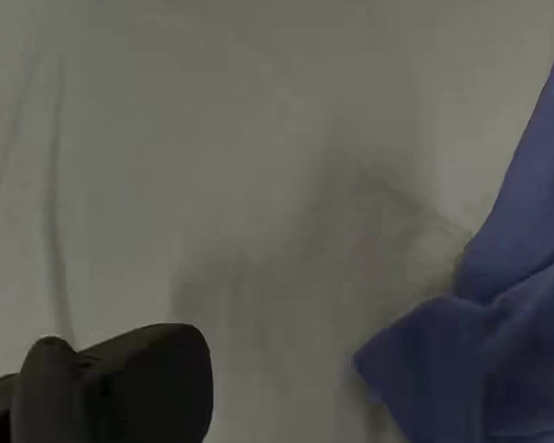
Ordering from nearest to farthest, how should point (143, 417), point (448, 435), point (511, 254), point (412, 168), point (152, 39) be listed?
point (143, 417) < point (448, 435) < point (511, 254) < point (412, 168) < point (152, 39)

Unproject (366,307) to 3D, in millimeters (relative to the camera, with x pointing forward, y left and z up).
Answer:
(149, -32, -33)

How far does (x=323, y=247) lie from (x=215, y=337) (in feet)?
0.181

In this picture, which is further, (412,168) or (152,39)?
(152,39)

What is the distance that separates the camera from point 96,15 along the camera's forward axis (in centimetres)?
26.0

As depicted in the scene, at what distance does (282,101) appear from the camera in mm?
193

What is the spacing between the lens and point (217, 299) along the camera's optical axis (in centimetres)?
16.3

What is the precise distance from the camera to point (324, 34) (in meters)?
0.207

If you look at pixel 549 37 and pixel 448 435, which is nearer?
pixel 448 435

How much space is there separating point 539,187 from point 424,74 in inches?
3.17

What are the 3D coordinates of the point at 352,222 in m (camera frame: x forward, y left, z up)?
(0.163, -0.030, 0.000)

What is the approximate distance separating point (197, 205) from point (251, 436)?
0.311ft

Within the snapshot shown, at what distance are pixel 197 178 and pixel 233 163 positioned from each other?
0.059 ft

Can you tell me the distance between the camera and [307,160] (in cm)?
17.7

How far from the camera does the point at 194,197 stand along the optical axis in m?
0.183

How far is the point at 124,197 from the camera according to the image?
0.191m

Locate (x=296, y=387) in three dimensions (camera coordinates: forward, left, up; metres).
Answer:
(0.145, -0.003, -0.060)

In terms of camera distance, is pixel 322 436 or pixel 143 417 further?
pixel 322 436

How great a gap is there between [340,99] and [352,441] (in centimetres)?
14.6

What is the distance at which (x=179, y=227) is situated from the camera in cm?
17.9

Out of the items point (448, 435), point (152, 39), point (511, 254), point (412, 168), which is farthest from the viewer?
point (152, 39)

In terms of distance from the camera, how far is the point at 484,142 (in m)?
0.161

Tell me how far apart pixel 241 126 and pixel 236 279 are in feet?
0.235
